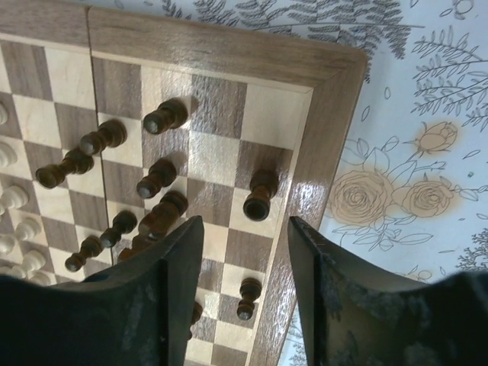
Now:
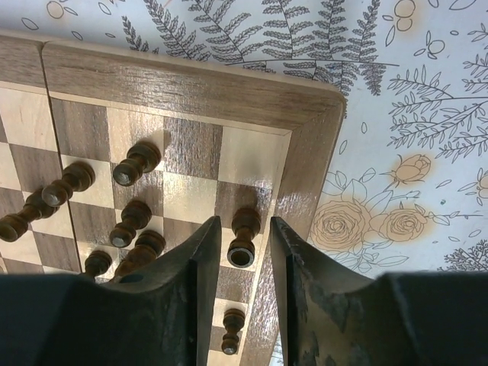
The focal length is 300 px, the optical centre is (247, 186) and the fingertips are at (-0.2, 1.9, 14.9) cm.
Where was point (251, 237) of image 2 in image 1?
[267, 194]
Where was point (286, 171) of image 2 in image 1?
[307, 130]
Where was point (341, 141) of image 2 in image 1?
[364, 106]
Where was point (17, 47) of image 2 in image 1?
[67, 10]
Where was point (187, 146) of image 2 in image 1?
[213, 103]
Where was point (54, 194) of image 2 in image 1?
[90, 142]
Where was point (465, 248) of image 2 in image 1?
out of view
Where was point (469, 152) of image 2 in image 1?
out of view
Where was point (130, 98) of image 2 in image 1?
[162, 57]
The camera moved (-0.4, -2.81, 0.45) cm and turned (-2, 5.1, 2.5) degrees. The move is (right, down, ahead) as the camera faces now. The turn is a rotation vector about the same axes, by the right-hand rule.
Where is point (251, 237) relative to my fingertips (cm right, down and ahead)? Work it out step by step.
In image 1: (267, 194)
Lens distortion: small
Without the rotation = (267, 194) rotated by (2, -5.1, -2.5) degrees = (240, 183)
Parallax in y = 183 − 237 = -54 px
Pixels from centre = 183 − 186 = -3 px
Depth = (focal length × move down − pixels from centre × move ahead) ÷ parallax = (300 × (-2.81) − (-3) × 0.45) ÷ (-54) = (-843 − (-1.35)) ÷ (-54) = -841.65 ÷ (-54) = 15.6 cm
Right of the camera = (x − centre x) × depth ÷ focal length = (251 − 247) × 15.6 ÷ 300 = 0.2 cm
Down from the camera = (y − centre y) × depth ÷ focal length = (237 − 186) × 15.6 ÷ 300 = 2.7 cm
Offset = (right, down, depth) − fingertips = (0.2, 2.7, 15.6) − (-0.2, 1.9, 14.9) = (0.4, 0.8, 0.7) cm
Is that point where the fingertips would close? yes
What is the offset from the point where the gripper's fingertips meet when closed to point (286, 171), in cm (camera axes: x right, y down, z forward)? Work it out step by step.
In image 1: (307, 130)
Lens distortion: small
Without the rotation = (307, 130) rotated by (2, -5.1, -2.5) degrees = (277, 118)
Parallax in y = 118 − 171 = -53 px
Pixels from centre = 118 − 186 = -68 px
Depth = (focal length × move down − pixels from centre × move ahead) ÷ parallax = (300 × (-2.81) − (-68) × 0.45) ÷ (-53) = (-843 − (-30.6)) ÷ (-53) = -812.4 ÷ (-53) = 15.3 cm
Right of the camera = (x − centre x) × depth ÷ focal length = (286 − 247) × 15.3 ÷ 300 = 2.0 cm
Down from the camera = (y − centre y) × depth ÷ focal length = (171 − 186) × 15.3 ÷ 300 = -0.8 cm
Offset = (right, down, depth) − fingertips = (2.0, -0.8, 15.3) − (-0.2, 1.9, 14.9) = (2.2, -2.7, 0.4) cm
Is that point where the fingertips would close? no
